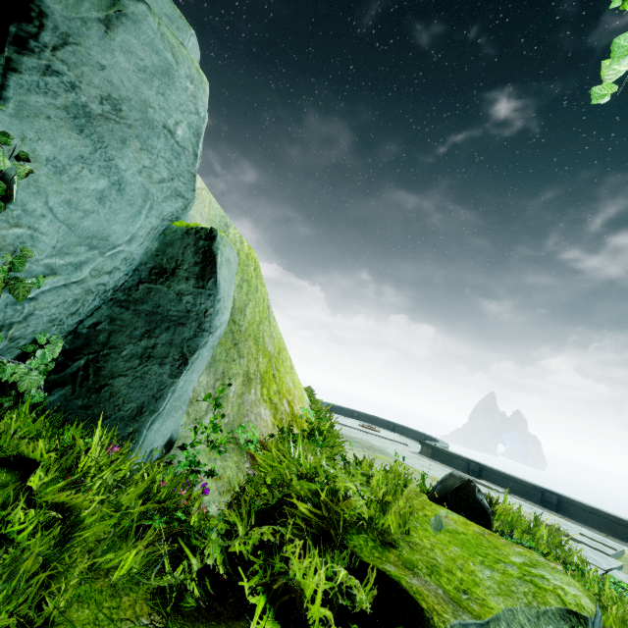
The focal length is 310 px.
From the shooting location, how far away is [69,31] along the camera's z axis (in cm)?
257

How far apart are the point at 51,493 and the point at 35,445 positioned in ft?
3.07

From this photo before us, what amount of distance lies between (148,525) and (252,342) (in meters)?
3.59

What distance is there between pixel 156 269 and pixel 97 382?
1.31 m

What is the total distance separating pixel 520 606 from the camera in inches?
84.6

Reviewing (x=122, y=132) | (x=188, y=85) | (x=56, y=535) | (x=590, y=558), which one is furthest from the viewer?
(x=590, y=558)

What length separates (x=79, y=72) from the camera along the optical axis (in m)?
2.66

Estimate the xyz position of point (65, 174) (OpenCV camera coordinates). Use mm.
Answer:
(-2084, -1172, 2631)

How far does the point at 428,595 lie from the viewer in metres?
1.99

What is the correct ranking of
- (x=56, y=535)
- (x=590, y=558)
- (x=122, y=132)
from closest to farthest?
(x=56, y=535) < (x=122, y=132) < (x=590, y=558)

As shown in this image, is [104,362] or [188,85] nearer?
[104,362]

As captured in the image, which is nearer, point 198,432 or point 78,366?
point 78,366

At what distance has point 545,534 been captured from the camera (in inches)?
147

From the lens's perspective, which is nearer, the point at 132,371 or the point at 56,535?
the point at 56,535

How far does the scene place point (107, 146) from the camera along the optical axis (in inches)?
114

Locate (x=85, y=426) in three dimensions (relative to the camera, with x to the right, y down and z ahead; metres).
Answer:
(-2.19, 1.08, 3.01)

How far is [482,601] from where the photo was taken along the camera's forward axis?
83.9 inches

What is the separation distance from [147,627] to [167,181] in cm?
366

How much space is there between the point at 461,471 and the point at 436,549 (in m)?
19.4

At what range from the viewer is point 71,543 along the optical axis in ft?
6.14

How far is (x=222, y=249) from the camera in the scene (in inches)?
157

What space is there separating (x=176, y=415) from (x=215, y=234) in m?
2.24

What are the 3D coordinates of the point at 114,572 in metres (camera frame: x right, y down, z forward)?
(-1.27, 1.65, 2.00)
